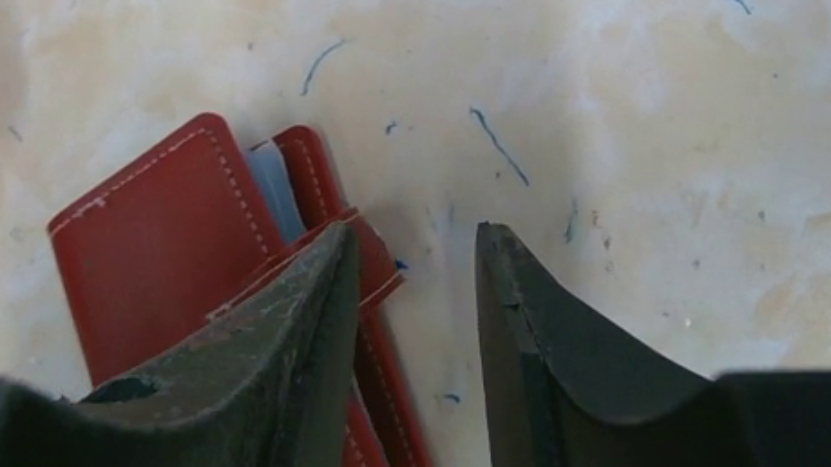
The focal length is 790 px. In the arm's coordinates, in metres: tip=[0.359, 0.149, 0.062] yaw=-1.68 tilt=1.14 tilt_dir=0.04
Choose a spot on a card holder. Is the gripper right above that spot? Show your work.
Card holder: at (171, 247)
Going straight down, the gripper lands at: (482, 257)
Gap right in the picture ~ -0.071 m
Gap up in the picture ~ 0.002 m
Picture right, in the arm's axes = (cos(yaw), sin(yaw)) = (cos(-1.68), sin(-1.68)) = (-0.109, -0.994)
Picture up, in the arm's axes = (-sin(yaw), cos(yaw)) = (0.994, -0.109)
Move = gap right * picture right + gap up * picture up = -0.071 * (-0.109, -0.994) + 0.002 * (0.994, -0.109) = (0.010, 0.070) m
New position = tip + move = (0.359, 0.149) + (0.010, 0.070) = (0.369, 0.219) m
Length of the move = sqrt(0.010**2 + 0.070**2) = 0.071 m
Lined up (within 0.02 m)? 0.071 >= 0.02, so no
